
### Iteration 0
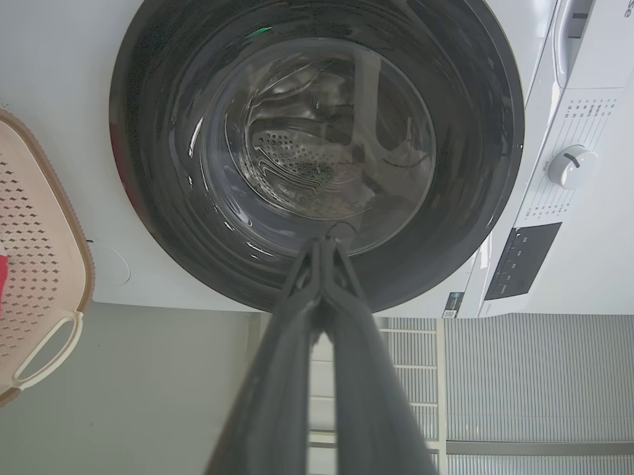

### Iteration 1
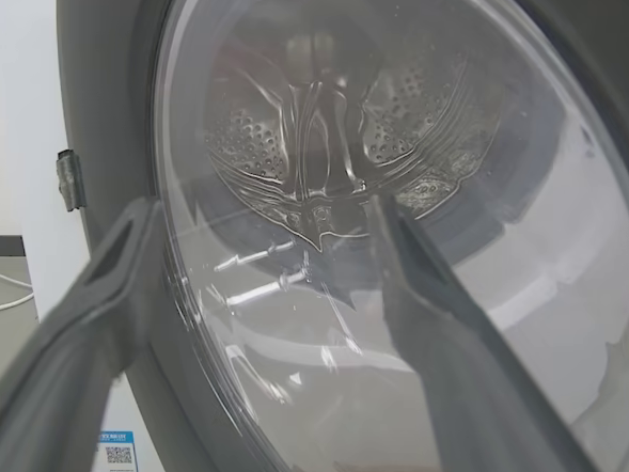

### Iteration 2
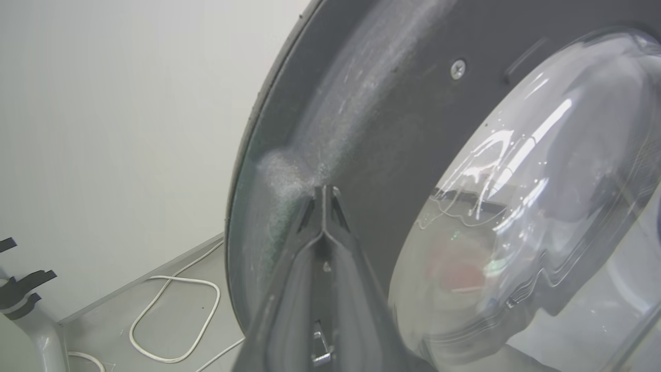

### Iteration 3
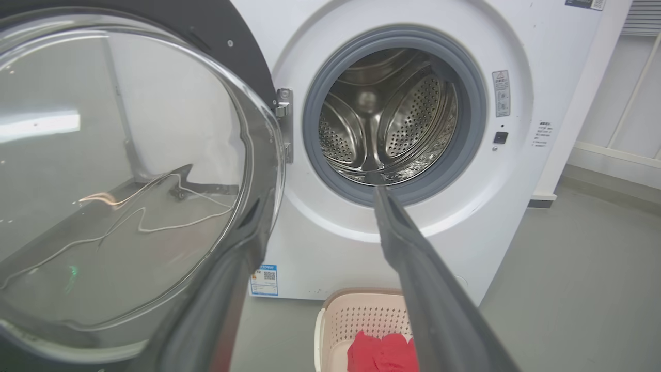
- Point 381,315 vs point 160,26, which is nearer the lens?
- It's point 160,26.
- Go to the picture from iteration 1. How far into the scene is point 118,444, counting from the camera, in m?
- The depth is 0.586 m.
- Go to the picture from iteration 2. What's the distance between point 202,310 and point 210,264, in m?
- Roughly 0.176 m.
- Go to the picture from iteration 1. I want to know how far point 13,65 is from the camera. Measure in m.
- Estimated at 0.375 m.
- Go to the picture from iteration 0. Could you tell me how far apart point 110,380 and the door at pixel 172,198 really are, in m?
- Estimated: 0.570 m.
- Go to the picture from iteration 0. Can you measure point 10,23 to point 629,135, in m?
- My estimate is 0.800 m.
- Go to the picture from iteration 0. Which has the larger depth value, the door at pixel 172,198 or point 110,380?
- My answer is point 110,380.
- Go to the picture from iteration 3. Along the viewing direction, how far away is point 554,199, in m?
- That's 1.184 m.
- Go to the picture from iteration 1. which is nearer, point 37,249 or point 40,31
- It looks like point 40,31 is nearer.
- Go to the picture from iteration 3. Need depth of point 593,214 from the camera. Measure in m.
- I'd estimate 1.143 m.
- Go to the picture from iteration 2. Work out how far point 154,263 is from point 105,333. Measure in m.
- Around 0.207 m, point to point.
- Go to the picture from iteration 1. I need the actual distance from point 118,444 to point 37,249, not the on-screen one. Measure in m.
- Best guess: 0.254 m.
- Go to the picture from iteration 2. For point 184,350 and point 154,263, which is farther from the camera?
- I think point 154,263.
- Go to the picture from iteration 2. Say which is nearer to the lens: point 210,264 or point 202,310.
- Point 202,310 is the nearer one.
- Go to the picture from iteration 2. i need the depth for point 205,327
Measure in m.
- The depth is 0.669 m.
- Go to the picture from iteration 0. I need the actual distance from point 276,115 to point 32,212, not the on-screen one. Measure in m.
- Somewhere around 0.361 m.
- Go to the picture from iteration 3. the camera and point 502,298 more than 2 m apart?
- no
